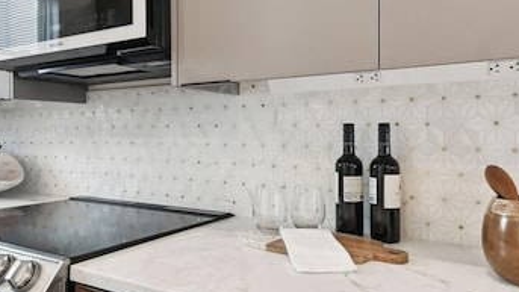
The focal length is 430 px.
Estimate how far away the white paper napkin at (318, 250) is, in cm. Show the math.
Endpoints: (280, 231), (356, 268)
Physical size ≈ 18.8 cm
Size in pixels = √((356 - 280)² + (268 - 231)²) = 85 px
Distance from the camera = focal length · physical size / size in pixels = 430 · 18.8 / 85 = 95.1 cm
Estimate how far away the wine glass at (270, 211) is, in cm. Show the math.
Endpoints: (267, 185), (267, 232)
Physical size ≈ 13.6 cm
Size in pixels = 232 - 185 = 47 px
Distance from the camera = focal length · physical size / size in pixels = 430 · 13.6 / 47 = 124.4 cm
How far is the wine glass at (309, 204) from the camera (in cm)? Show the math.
Endpoints: (307, 185), (307, 228)
Physical size ≈ 12.1 cm
Size in pixels = 228 - 185 = 43 px
Distance from the camera = focal length · physical size / size in pixels = 430 · 12.1 / 43 = 121.0 cm
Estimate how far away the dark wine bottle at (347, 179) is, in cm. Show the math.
Endpoints: (349, 123), (350, 234)
Physical size ≈ 30.5 cm
Size in pixels = √((350 - 349)² + (234 - 123)²) = 111 px
Distance from the camera = focal length · physical size / size in pixels = 430 · 30.5 / 111 = 118.2 cm
